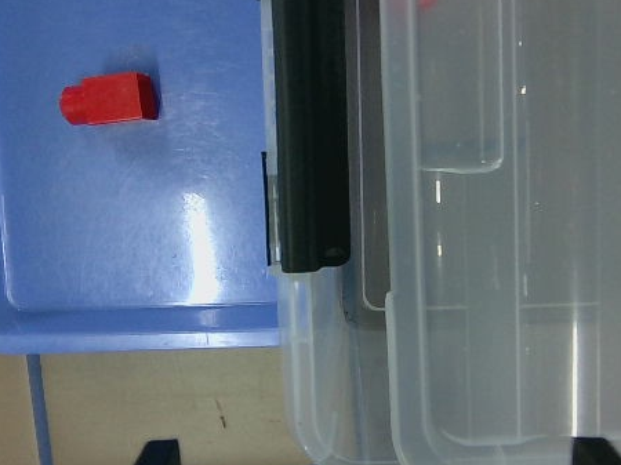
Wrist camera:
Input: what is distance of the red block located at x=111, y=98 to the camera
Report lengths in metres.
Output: I'd say 0.423 m.
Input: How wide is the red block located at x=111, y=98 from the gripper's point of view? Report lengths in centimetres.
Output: About 3.1 cm, judging by the image.
